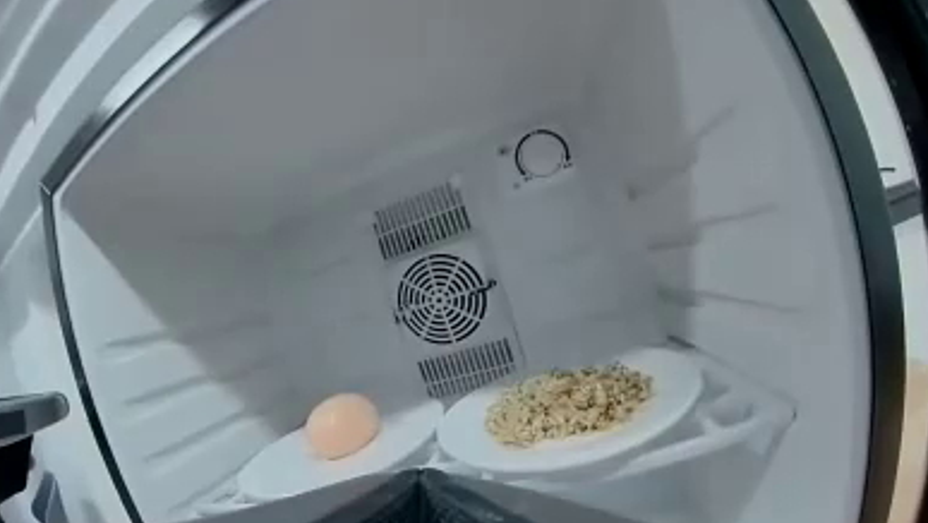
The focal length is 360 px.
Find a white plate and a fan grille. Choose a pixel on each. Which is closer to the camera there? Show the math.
White plate: at (675, 370), depth ≈ 19.3 cm
Fan grille: at (440, 298), depth ≈ 32.6 cm
Compare the depths: 19.3 < 32.6
Closer to the camera: white plate
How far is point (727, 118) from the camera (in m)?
0.110
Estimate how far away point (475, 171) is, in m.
0.307
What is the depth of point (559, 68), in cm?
22.3
